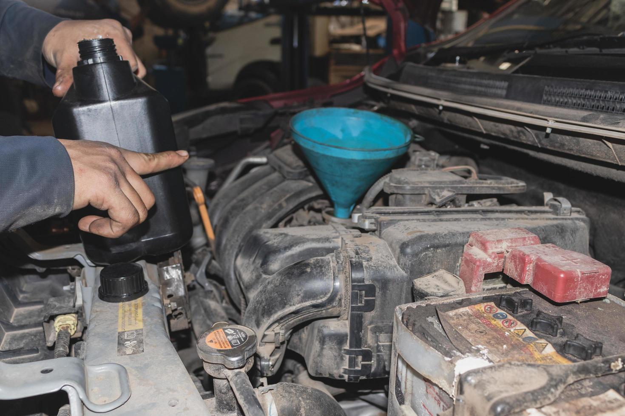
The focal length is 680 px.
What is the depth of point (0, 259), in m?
0.764
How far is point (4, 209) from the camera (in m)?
0.594
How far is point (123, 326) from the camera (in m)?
0.676
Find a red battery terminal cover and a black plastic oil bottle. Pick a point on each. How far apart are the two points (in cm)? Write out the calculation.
Red battery terminal cover: pixel (533, 265), depth ~ 59.8 cm
Black plastic oil bottle: pixel (131, 130), depth ~ 74.6 cm
Offset in the image plane ~ 41.5 cm
Depth offset = 74.6 - 59.8 = 14.8 cm
Straight-line distance = sqrt(offset in the image plane**2 + depth offset**2) = sqrt(41.5**2 + 14.8**2) = 44.1 cm
